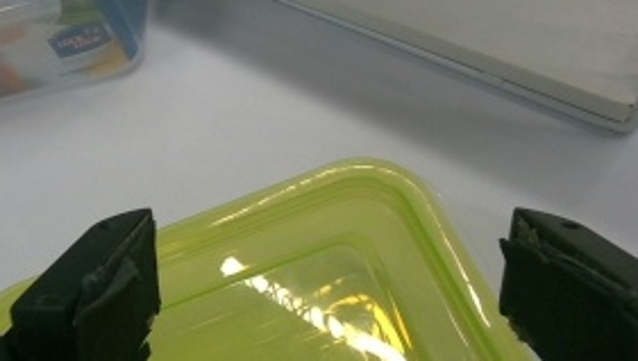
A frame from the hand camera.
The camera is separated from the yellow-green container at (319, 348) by 18 centimeters.
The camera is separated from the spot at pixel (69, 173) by 24 centimeters.
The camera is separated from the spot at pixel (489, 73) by 23 centimeters.
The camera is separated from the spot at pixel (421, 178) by 21 centimeters.
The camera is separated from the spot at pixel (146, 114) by 26 centimeters.
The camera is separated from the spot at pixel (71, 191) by 23 centimeters.
